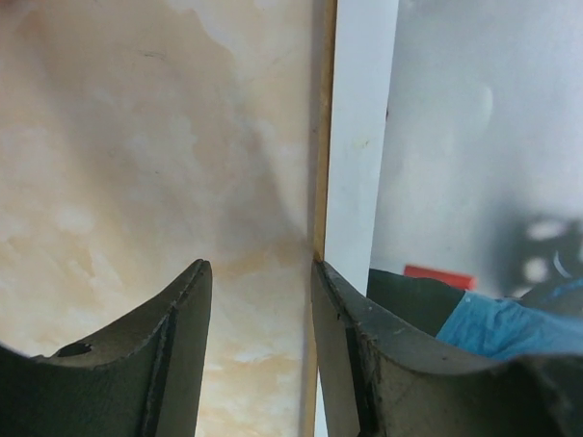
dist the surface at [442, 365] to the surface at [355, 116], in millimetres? 86
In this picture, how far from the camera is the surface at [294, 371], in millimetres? 181
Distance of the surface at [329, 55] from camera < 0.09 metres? No
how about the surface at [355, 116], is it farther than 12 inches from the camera No
